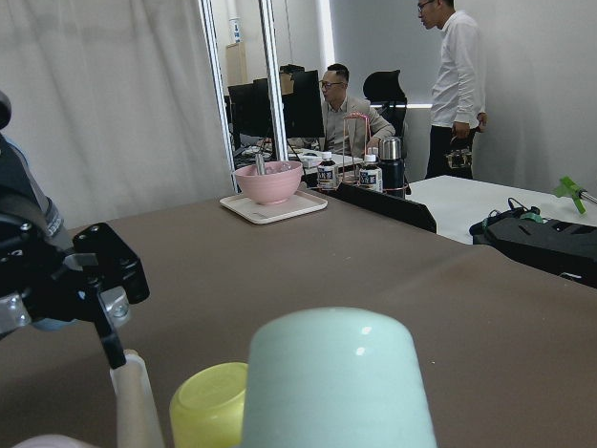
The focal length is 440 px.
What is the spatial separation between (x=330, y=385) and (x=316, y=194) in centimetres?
118.3

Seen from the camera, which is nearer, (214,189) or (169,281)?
(169,281)

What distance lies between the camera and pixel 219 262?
0.88 metres

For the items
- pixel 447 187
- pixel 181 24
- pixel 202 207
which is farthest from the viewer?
pixel 181 24

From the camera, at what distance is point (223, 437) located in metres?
0.23

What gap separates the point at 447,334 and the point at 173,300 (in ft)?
1.44

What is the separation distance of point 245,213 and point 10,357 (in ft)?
2.16

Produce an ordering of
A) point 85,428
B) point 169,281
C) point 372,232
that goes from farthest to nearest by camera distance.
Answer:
point 372,232, point 169,281, point 85,428

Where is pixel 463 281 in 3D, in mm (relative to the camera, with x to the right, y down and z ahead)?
(257, 89, 688)

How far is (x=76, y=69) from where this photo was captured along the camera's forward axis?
5.489 feet

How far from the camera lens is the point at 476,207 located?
1.31m

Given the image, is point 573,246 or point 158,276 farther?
point 158,276

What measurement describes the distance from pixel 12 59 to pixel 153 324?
1399 mm

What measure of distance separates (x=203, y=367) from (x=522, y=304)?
0.43 metres

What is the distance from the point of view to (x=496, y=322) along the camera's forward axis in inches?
22.55

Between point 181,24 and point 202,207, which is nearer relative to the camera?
point 202,207

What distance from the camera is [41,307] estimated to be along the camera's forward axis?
0.710 ft

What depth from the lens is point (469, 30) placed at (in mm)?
2289

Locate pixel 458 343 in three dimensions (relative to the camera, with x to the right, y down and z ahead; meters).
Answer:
(0.195, 0.146, 0.539)

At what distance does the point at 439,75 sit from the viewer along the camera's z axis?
257.5cm

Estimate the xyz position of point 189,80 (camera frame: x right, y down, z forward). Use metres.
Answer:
(-0.463, -0.610, 1.880)

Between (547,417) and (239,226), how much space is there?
0.80 meters

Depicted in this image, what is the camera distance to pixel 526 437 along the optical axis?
39.3cm
